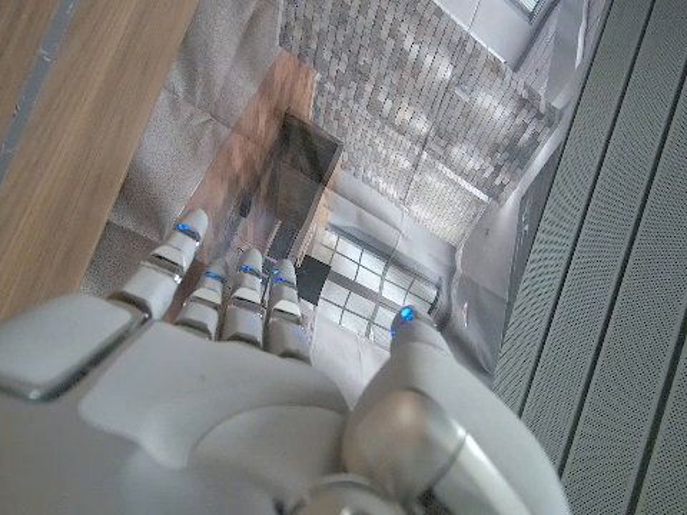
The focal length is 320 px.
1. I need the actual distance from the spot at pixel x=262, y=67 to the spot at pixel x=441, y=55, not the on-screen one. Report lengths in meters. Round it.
About 0.39 meters.
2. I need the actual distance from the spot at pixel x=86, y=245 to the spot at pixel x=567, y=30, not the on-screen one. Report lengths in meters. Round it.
About 1.13 meters.
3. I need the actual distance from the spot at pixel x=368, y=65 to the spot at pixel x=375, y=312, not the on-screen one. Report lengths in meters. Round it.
About 0.45 meters.
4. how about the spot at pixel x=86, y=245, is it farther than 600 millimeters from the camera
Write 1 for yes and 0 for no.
0
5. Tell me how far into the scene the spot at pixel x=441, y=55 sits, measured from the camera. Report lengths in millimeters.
Maybe 718 millimeters.
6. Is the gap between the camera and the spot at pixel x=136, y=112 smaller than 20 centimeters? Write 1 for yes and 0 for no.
0
